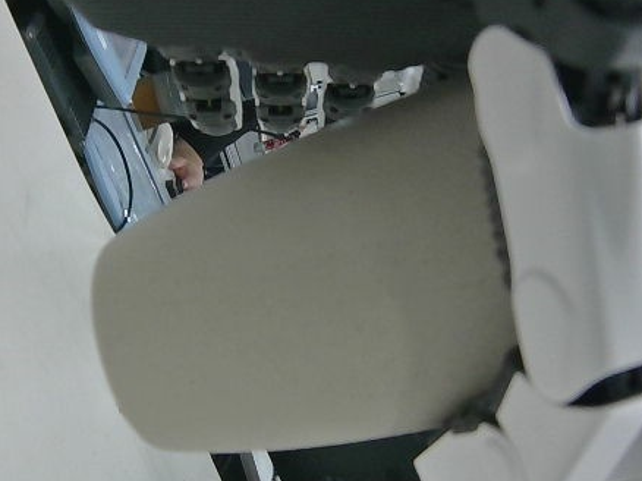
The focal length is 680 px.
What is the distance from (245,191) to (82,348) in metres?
0.38

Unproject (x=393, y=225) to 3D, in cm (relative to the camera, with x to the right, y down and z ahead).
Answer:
(1.1, -0.2, 10.8)

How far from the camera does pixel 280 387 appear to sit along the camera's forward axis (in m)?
0.12

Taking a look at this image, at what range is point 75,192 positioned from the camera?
521mm

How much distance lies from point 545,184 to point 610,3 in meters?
0.02

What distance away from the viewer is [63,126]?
0.61 metres

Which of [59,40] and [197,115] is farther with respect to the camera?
[59,40]

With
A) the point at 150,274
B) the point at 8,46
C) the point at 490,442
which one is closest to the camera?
the point at 490,442

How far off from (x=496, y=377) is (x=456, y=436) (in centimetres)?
1.1

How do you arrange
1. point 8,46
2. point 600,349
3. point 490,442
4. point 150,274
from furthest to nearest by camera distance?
point 8,46, point 150,274, point 490,442, point 600,349

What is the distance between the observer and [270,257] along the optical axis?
0.11 metres

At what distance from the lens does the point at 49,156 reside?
48.6 centimetres

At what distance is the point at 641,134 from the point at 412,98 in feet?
0.17

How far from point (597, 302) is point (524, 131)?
2.1cm

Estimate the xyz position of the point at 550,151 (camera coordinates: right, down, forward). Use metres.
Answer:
(0.025, -0.010, 0.076)

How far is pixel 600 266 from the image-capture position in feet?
0.25

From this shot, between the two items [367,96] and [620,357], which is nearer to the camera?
[620,357]

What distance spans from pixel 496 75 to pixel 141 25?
0.146ft

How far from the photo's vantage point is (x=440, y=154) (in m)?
0.11

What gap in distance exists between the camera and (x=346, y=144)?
0.12m

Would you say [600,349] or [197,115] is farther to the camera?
[197,115]

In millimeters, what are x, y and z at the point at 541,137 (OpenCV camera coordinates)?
(24, -11, 76)

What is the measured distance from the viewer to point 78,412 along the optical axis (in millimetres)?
432
